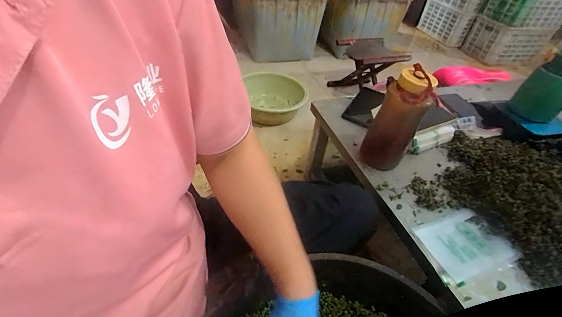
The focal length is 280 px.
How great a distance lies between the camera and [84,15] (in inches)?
6.21

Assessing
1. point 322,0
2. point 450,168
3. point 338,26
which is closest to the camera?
point 450,168

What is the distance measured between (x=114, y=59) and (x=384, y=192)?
518mm

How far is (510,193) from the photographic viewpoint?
0.52 m

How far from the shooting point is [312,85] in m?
1.94

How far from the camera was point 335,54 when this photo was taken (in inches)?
89.31

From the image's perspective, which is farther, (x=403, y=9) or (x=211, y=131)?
(x=403, y=9)

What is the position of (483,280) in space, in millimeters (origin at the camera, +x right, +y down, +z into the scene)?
(318, 192, 443)

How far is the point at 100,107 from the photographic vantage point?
6.85 inches

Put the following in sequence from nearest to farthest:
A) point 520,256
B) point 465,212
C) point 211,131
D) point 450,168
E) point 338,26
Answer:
1. point 211,131
2. point 520,256
3. point 465,212
4. point 450,168
5. point 338,26

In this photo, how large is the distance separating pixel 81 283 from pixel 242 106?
218 mm

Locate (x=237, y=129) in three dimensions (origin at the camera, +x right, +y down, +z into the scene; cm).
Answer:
(-5.2, -3.5, 33.6)

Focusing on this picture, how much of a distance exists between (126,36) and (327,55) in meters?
2.29

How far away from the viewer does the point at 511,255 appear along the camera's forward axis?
0.47 m

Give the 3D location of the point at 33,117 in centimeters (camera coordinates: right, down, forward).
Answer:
(-12.9, -2.2, 14.7)

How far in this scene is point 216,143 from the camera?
0.32m

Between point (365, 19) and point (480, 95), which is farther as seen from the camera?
point (365, 19)

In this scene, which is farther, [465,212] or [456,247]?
[465,212]

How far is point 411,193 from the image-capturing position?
0.57m

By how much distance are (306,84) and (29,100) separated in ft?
6.18

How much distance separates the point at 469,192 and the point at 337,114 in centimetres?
35.5

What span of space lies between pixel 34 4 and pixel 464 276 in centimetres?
57.4

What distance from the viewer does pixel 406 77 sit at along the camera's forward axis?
1.699 ft
